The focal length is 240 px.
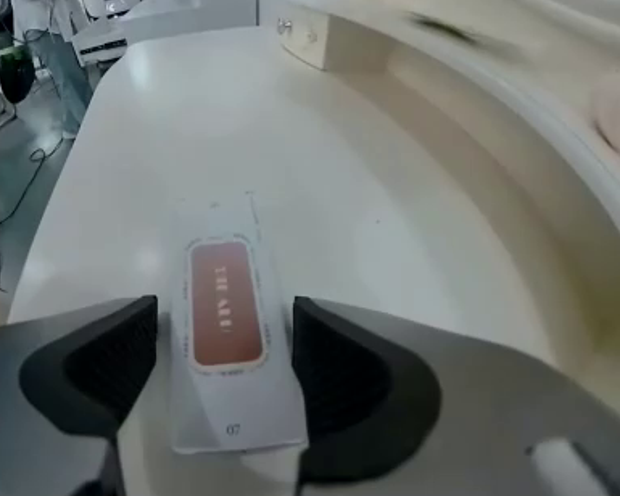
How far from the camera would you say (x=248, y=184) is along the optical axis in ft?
0.51

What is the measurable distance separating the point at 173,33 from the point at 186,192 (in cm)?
102.1

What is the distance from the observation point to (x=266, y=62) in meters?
0.27

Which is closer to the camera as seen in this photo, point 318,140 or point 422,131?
point 318,140

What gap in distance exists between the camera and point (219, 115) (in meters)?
0.19

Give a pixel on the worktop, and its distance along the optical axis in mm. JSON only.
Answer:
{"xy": [429, 174], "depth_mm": 191}

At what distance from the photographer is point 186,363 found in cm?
9.0

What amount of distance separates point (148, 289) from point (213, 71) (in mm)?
280

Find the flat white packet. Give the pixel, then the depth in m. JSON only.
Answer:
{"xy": [226, 335], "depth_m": 0.098}

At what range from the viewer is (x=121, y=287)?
106mm

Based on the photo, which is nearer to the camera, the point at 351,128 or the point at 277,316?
the point at 277,316

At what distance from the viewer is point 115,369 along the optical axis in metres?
0.06

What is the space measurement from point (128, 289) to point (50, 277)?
56mm

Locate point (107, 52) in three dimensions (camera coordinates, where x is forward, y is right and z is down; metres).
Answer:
(0.518, -0.764, -0.752)

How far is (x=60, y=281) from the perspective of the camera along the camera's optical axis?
0.10 m

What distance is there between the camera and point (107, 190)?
0.13m

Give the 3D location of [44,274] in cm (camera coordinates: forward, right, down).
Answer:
(9.3, -15.2, 2.9)

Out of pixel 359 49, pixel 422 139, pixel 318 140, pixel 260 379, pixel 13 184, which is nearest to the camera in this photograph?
pixel 260 379

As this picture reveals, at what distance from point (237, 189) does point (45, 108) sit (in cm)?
236.1
